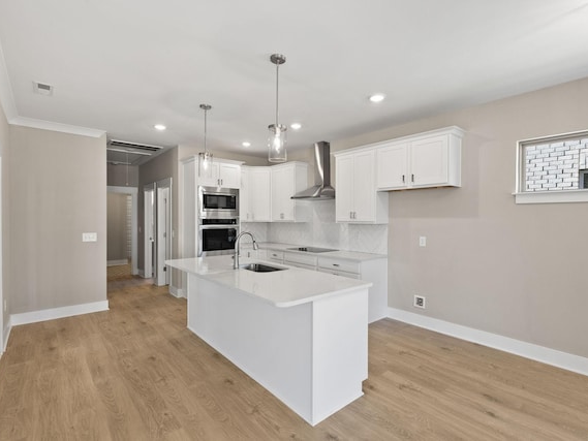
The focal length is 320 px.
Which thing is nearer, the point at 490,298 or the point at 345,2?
the point at 345,2

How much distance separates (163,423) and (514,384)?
2.71 metres

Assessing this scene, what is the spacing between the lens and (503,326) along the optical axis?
10.6 ft

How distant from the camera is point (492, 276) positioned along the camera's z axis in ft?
10.9

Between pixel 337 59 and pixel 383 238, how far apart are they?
2.58 m

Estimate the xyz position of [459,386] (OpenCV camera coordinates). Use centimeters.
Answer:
(135, 135, 255)

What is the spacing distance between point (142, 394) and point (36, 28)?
8.80ft

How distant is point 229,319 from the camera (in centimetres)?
317

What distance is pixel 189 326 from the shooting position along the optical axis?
13.0 feet

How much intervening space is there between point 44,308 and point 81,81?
3111mm

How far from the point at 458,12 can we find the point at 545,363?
3114mm

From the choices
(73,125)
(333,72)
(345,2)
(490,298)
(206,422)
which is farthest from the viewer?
(73,125)

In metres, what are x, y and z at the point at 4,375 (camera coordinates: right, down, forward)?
(-2.49, 1.33, 2.84)

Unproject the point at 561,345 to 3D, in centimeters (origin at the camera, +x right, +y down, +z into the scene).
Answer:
(246, 115, 285)

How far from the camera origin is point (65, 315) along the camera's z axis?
4.47 meters

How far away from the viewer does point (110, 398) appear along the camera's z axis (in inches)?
97.9

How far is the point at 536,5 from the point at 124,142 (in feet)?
17.6

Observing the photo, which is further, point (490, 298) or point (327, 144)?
point (327, 144)

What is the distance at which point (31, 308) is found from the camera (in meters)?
4.24

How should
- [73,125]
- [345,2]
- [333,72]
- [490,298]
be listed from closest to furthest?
[345,2] < [333,72] < [490,298] < [73,125]

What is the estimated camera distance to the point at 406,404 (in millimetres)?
2328

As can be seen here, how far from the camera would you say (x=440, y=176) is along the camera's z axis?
136 inches

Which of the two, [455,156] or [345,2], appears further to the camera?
[455,156]
